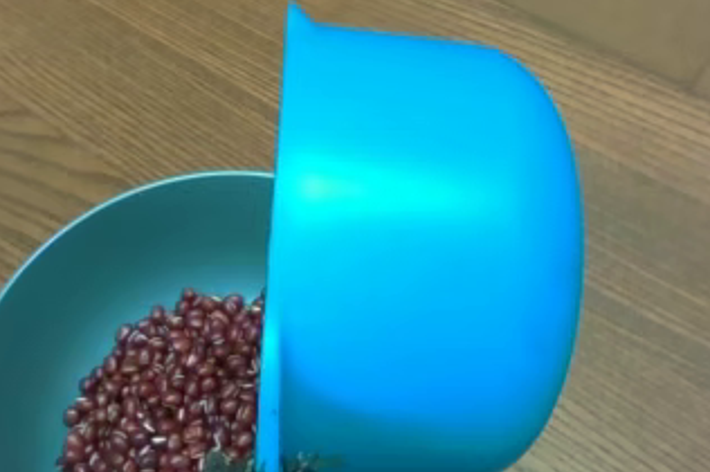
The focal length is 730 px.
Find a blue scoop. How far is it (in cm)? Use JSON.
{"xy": [425, 234], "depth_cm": 9.2}
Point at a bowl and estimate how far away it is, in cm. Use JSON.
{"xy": [176, 237], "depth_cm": 28.5}
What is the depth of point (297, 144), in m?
0.094
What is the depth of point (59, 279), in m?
0.264
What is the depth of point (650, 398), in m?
0.328
